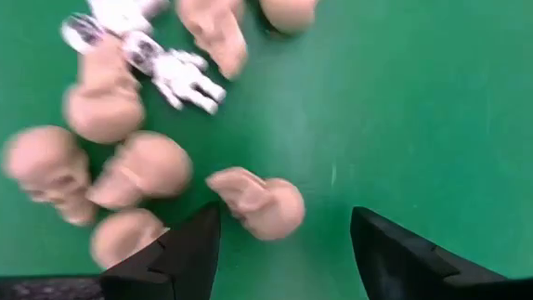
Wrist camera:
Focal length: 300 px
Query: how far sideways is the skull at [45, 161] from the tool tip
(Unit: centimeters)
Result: I'd say 7.1 cm left.
